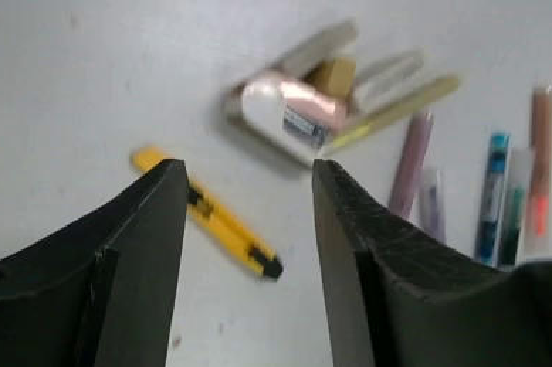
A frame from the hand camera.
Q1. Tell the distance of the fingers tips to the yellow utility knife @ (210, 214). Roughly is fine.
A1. 6 inches.

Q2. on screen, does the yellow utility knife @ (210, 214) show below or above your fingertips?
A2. Below.

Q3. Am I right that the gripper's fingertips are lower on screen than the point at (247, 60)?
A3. Yes.

